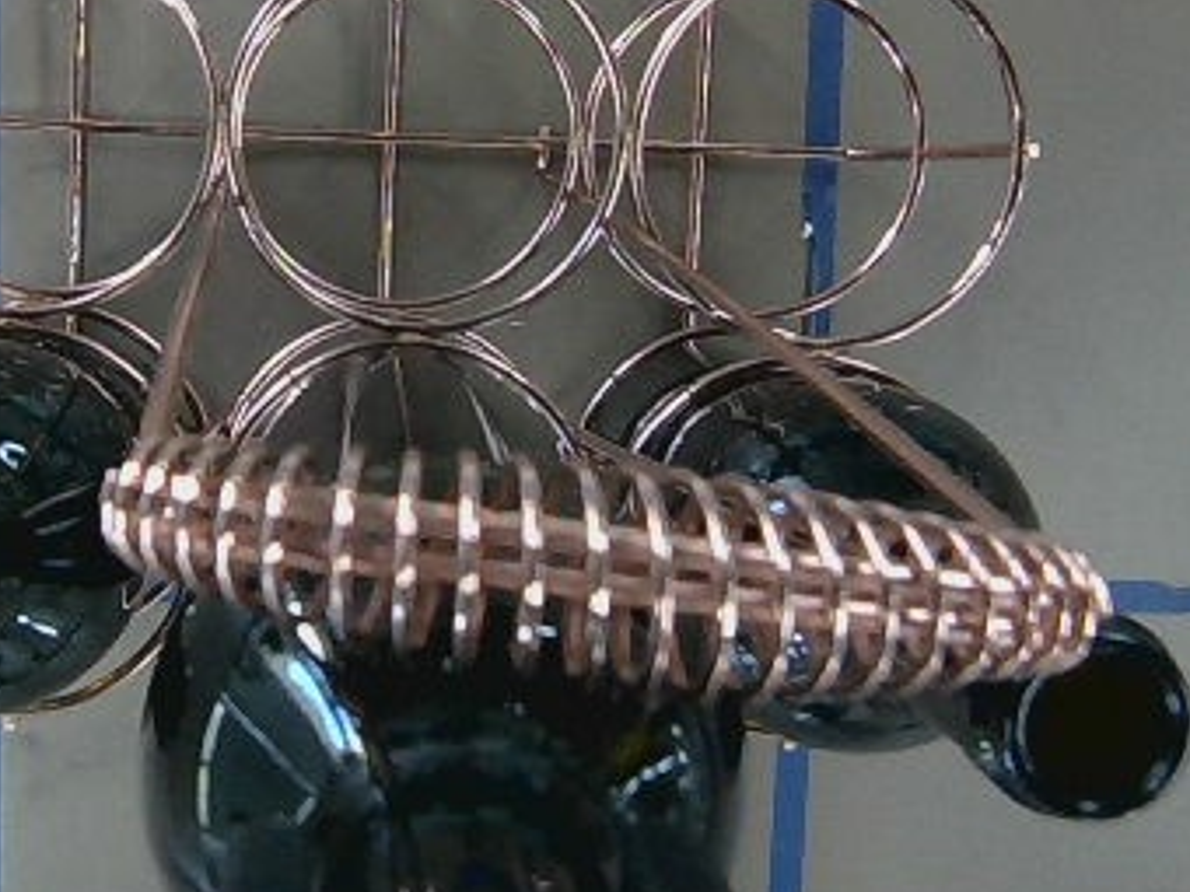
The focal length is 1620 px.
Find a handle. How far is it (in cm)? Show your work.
Pixel: (617, 568)
Endpoints: (104, 490), (1090, 643)
Apparent size = sqrt((1090 - 104)^2 + (643 - 490)^2) = 998 px
Physical size ≈ 9.4 cm
Distance = focal length * physical size / apparent size = 1620 * 9.4 / 998 = 15.3 cm
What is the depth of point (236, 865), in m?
0.14
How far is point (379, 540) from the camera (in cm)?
14.7
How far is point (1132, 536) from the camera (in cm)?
47.5
